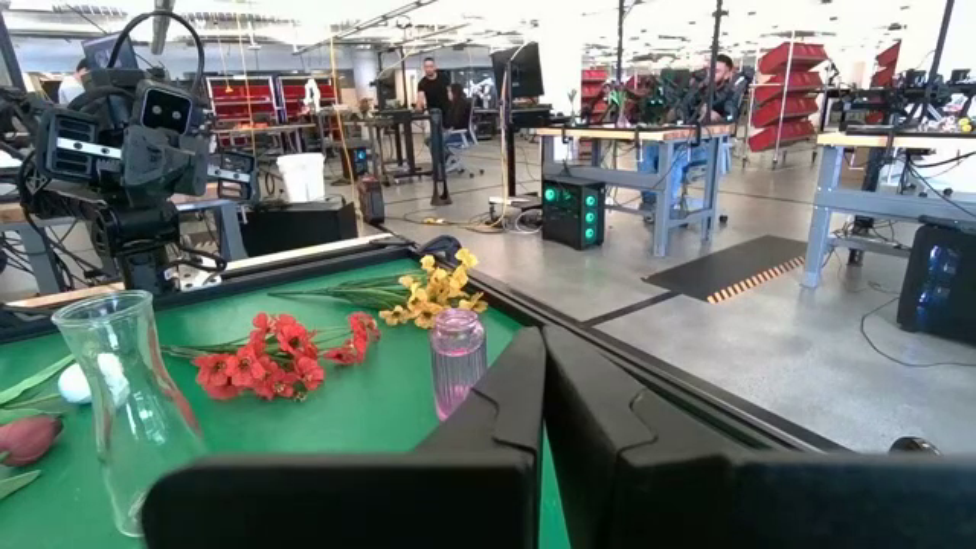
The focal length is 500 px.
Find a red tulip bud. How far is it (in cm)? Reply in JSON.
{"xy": [28, 435], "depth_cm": 36.5}
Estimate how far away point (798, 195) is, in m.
4.698
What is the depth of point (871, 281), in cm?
274.9
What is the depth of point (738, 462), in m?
0.039
